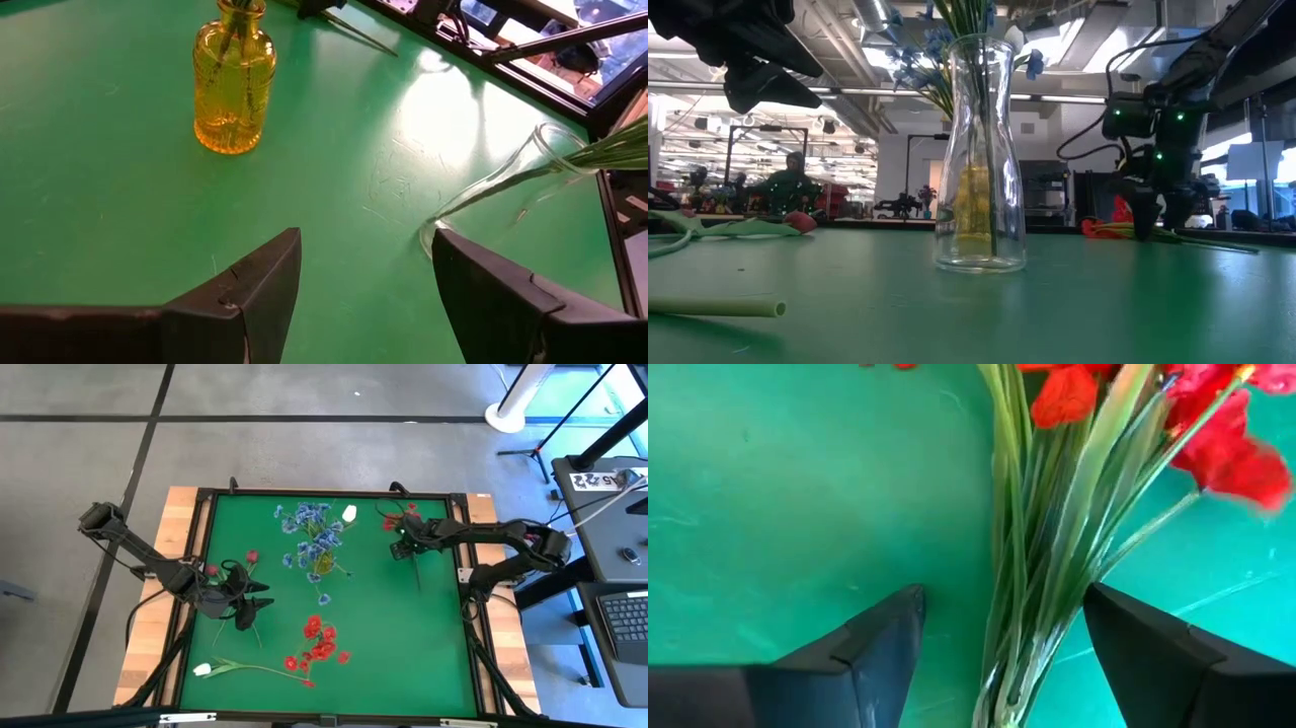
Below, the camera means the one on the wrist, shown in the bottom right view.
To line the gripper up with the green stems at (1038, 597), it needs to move 1.0 centimetres to the right.
